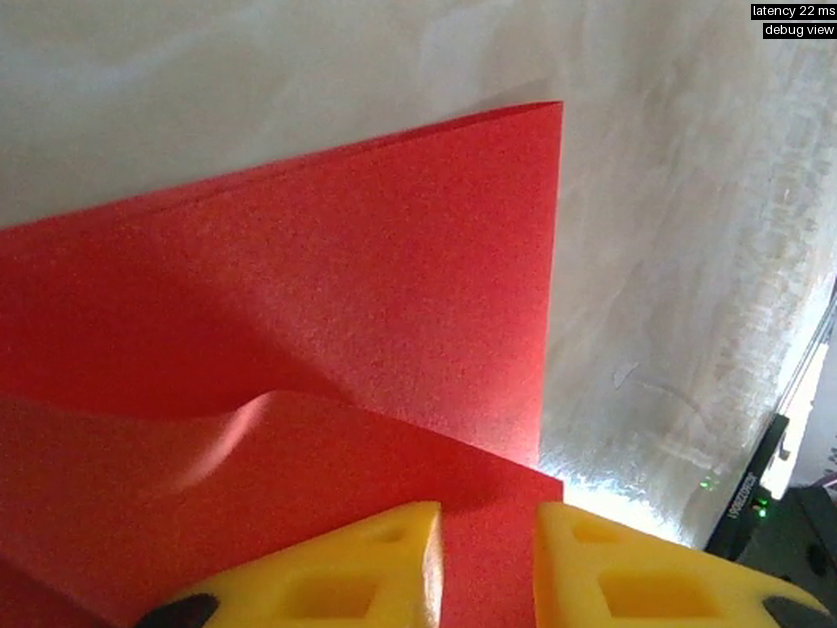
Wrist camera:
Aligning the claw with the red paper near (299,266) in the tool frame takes 0.019 metres left and 0.047 metres up.
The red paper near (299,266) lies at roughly 0.064 metres from the camera.
